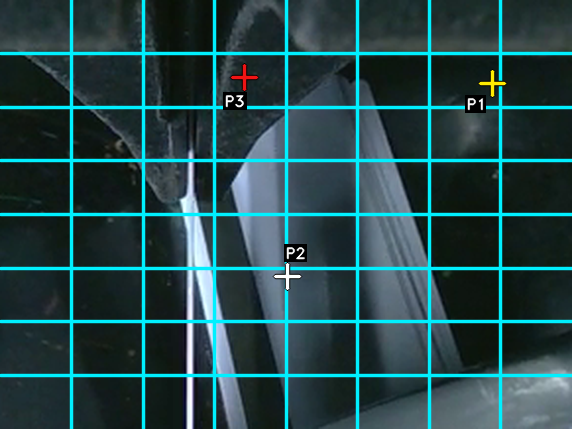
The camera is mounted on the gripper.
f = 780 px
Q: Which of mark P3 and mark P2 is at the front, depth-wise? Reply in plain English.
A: Mark P3, by the look of it.
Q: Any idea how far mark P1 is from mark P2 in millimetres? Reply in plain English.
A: Close to 55 mm.
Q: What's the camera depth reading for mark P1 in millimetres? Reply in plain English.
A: The depth is 156 mm.
